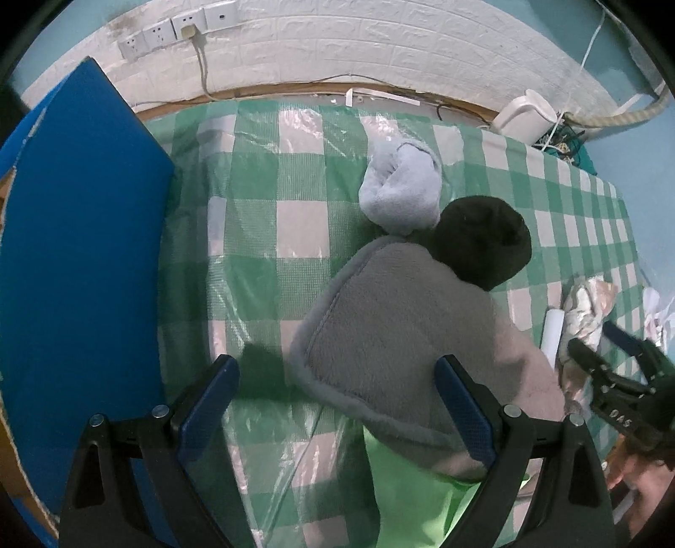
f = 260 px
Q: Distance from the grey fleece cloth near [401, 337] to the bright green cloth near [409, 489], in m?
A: 0.090 metres
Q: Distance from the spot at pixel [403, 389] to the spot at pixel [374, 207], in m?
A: 0.091 metres
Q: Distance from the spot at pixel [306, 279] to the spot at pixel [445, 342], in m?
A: 0.079 metres
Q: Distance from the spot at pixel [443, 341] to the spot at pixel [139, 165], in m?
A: 0.188 metres
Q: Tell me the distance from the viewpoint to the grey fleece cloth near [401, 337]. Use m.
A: 0.106 metres
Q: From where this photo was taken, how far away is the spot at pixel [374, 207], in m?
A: 0.133 metres
